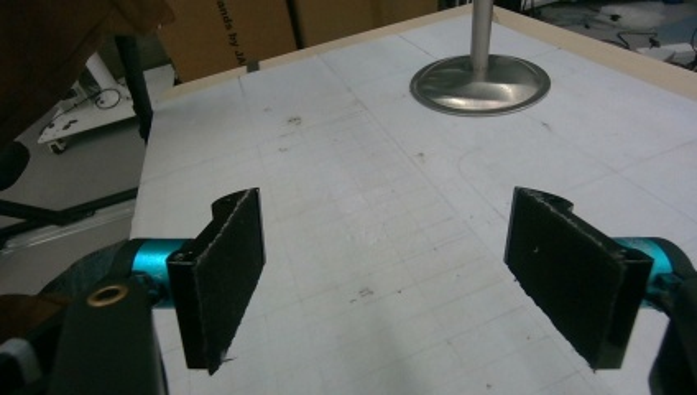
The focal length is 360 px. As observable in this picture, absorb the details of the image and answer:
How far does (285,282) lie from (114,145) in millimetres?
2116

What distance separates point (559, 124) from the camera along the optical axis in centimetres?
32.9

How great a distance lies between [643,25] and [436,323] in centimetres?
286.6

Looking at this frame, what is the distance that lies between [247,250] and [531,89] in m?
0.378

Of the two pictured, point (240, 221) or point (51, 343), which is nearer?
point (51, 343)

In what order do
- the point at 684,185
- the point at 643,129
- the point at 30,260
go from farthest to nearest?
the point at 30,260 > the point at 643,129 > the point at 684,185

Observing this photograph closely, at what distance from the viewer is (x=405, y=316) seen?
8.30 inches

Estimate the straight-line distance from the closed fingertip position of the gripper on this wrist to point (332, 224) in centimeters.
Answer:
16.6

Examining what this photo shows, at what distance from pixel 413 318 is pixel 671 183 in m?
0.216

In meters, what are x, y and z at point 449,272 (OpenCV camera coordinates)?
(0.065, 0.048, 0.228)

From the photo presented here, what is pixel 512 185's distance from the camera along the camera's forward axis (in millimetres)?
279

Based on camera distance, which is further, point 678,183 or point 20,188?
point 20,188

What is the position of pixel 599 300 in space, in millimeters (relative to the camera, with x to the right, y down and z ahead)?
(49, 20, 69)

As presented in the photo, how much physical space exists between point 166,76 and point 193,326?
8.770ft

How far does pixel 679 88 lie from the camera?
345mm

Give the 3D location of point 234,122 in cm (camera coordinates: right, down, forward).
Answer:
(-13.7, -8.9, 43.1)

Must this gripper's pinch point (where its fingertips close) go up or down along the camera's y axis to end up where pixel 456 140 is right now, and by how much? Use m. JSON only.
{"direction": "up", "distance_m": 0.059}

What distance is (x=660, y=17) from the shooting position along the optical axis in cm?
222.4

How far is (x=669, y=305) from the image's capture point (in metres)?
0.065

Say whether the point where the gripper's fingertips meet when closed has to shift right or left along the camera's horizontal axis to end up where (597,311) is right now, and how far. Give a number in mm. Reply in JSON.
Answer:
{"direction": "right", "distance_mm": 40}

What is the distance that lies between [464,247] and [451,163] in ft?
0.307

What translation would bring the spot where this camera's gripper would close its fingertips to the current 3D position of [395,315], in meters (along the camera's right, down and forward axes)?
(0.019, 0.064, 0.100)

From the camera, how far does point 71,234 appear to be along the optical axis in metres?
1.352

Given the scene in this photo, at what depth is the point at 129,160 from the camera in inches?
70.12

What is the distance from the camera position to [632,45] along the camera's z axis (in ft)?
6.619

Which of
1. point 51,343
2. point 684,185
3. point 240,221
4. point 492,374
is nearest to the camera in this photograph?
point 51,343

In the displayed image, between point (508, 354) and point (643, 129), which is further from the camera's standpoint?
point (643, 129)
